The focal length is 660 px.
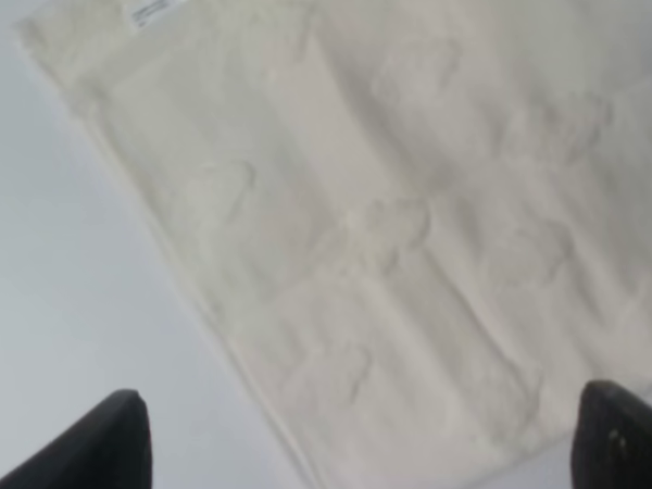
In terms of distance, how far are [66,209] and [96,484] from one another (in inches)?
7.54

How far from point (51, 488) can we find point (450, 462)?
0.212 m

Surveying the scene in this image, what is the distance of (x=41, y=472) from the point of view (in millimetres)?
91

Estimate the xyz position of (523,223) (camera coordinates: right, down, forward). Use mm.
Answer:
(80, -9, 266)

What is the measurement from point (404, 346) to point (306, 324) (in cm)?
4.1

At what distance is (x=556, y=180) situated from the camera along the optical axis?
265 mm

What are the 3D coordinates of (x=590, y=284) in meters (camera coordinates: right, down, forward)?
(0.107, 0.016, 0.267)

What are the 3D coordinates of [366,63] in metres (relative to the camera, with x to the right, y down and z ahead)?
(0.016, -0.072, 0.265)

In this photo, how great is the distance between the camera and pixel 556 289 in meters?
0.267

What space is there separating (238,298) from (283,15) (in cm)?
11.4

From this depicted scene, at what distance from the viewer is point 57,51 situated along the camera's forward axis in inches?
10.49

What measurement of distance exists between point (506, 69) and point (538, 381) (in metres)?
0.127

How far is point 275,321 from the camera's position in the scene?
0.270 metres

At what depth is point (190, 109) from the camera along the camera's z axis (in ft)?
0.874

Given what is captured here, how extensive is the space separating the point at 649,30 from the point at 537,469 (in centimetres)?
18.2

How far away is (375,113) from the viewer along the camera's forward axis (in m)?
0.265

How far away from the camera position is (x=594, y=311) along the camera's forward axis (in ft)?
0.877

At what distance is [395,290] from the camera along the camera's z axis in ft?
0.880
